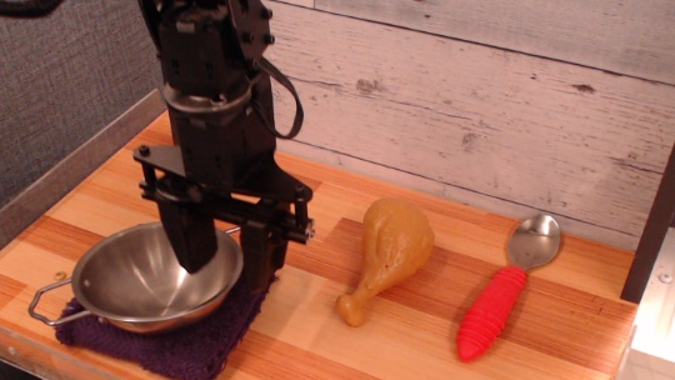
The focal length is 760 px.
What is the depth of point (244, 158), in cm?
37.8
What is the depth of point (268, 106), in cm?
38.4
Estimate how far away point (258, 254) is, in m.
0.389
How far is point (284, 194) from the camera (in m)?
0.369
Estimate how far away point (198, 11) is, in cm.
33.9
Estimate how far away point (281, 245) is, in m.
0.412
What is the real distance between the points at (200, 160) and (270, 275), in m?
0.079
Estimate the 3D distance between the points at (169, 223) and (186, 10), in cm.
11.3
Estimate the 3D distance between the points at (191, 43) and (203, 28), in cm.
1.0
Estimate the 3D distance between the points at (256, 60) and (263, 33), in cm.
1.4
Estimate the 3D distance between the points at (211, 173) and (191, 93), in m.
0.042
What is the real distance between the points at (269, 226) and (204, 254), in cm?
6.8
